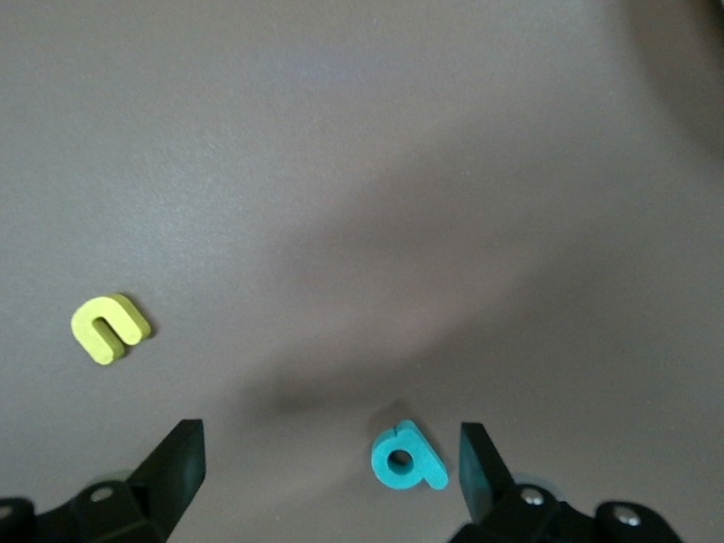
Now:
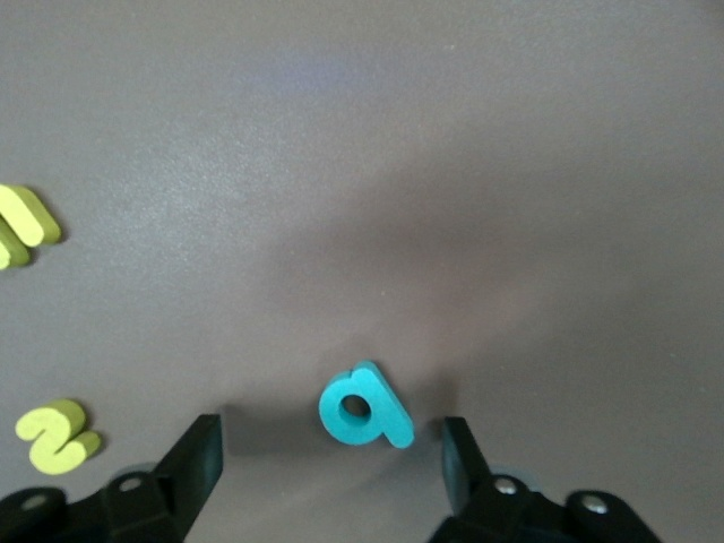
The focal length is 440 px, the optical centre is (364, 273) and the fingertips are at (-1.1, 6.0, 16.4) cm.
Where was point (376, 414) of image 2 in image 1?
[417, 462]
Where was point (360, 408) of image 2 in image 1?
[404, 458]
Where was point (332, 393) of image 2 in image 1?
[380, 450]
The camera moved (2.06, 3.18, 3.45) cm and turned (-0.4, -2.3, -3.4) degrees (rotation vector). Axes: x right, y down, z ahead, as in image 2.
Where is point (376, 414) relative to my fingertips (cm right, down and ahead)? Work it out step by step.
In image 1: (417, 462)
Lens distortion: small
With the camera's turn undone = (417, 462) rotated by (0.4, 2.3, 3.4) degrees = (424, 463)
Parallax in y = 463 - 414 = 49 px
Pixels from centre = 463 - 273 = 190 px
Depth = (focal length * move down - pixels from centre * move ahead) / parallax = (440 * 3.18 - 190 * 3.45) / 49 = (1399.2 - 655.5) / 49 = 743.7 / 49 = 15.2 cm
Right of the camera = (x - centre x) * depth / focal length = (376 - 364) * 15.2 / 440 = 0.4 cm
Down from the camera = (y - centre y) * depth / focal length = (414 - 273) * 15.2 / 440 = 4.9 cm
Offset = (right, down, depth) - fingertips = (0.4, 4.9, 15.2) - (-1.1, 6.0, 16.4) = (1.5, -1.1, -1.2) cm
Between the fingers? maybe
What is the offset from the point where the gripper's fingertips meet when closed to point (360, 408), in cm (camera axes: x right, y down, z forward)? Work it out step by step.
In image 1: (404, 458)
Lens distortion: small
With the camera's turn undone = (404, 458) rotated by (0.4, 2.3, 3.4) degrees = (411, 458)
Parallax in x = 411 - 360 = 51 px
Pixels from centre = 411 - 364 = 47 px
Depth = (focal length * move right - pixels from centre * move ahead) / parallax = (440 * 2.06 - 47 * 3.45) / 51 = (906.4 - 162.15) / 51 = 744.25 / 51 = 14.6 cm
Right of the camera = (x - centre x) * depth / focal length = (360 - 364) * 14.6 / 440 = -0.1 cm
Down from the camera = (y - centre y) * depth / focal length = (408 - 273) * 14.6 / 440 = 4.5 cm
Offset = (right, down, depth) - fingertips = (-0.1, 4.5, 14.6) - (-1.1, 6.0, 16.4) = (1.0, -1.5, -1.8) cm
Between the fingers? maybe
